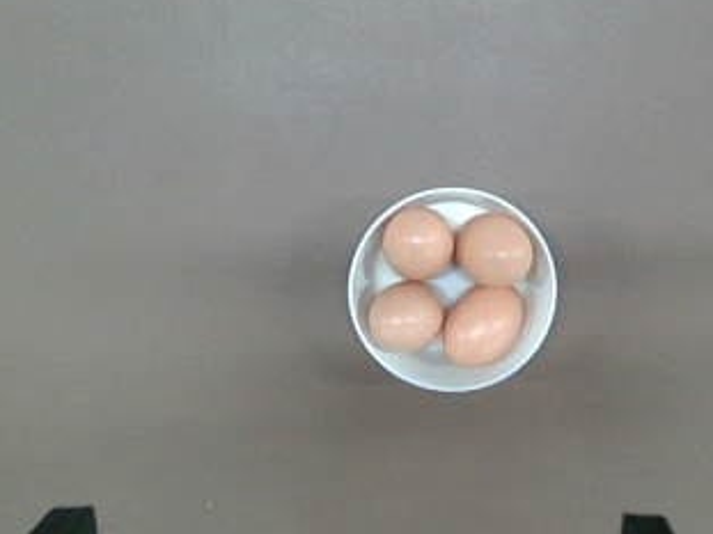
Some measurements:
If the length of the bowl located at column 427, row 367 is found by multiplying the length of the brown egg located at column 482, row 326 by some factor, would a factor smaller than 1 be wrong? Yes
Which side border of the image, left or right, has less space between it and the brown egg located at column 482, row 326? Right
